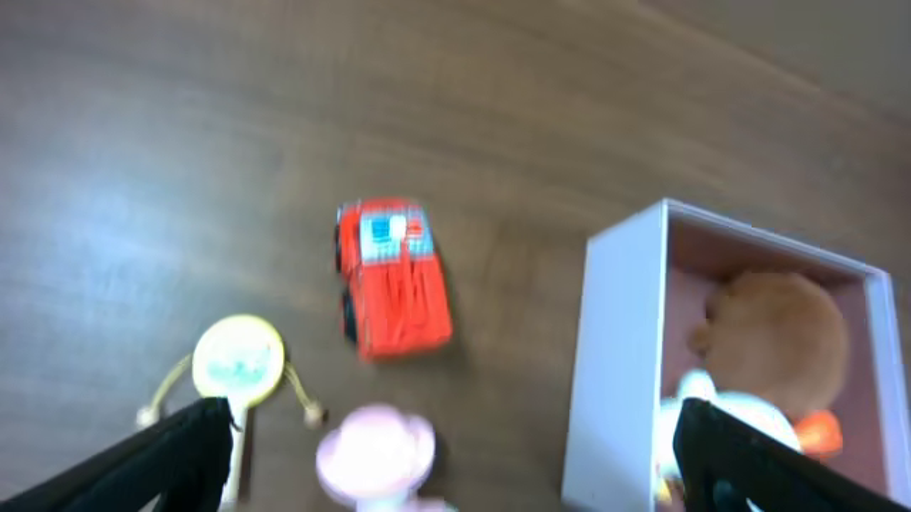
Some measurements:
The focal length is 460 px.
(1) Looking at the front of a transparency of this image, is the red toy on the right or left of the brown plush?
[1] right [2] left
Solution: 2
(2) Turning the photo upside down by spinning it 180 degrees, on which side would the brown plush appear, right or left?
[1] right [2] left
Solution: 2
